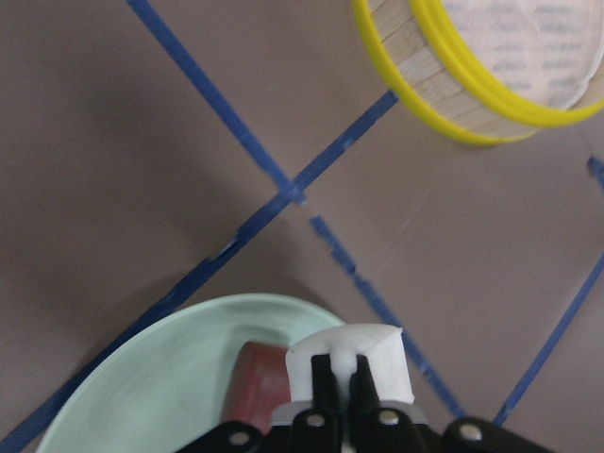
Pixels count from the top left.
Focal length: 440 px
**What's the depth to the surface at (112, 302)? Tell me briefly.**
Relative to the camera, the surface at (112, 302) sits at a depth of 229 mm.

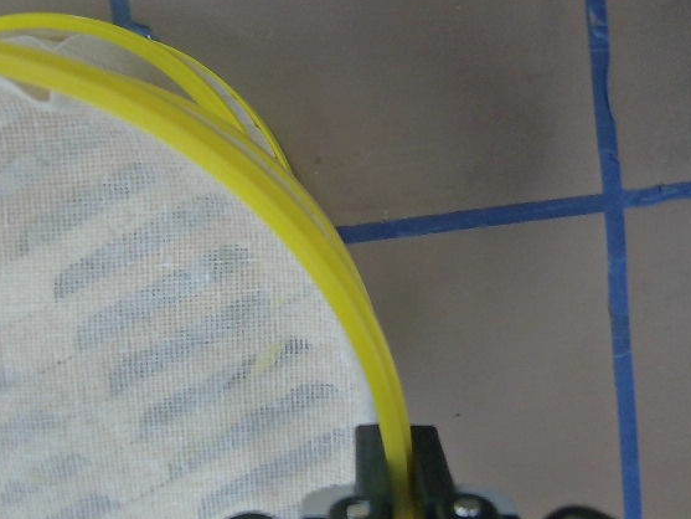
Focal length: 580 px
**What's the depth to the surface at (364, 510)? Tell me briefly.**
Relative to the camera, the surface at (364, 510) sits at a depth of 113 mm.

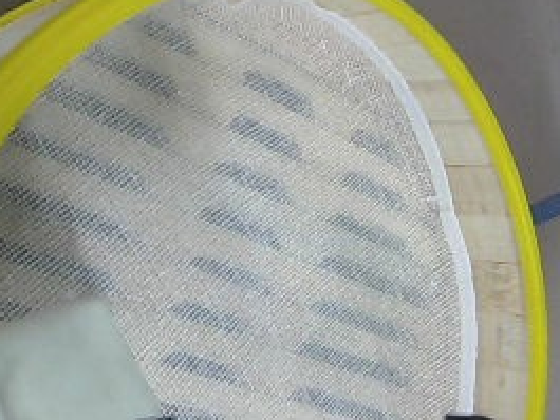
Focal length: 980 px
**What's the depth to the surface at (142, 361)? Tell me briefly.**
Relative to the camera, the surface at (142, 361) sits at a depth of 267 mm.

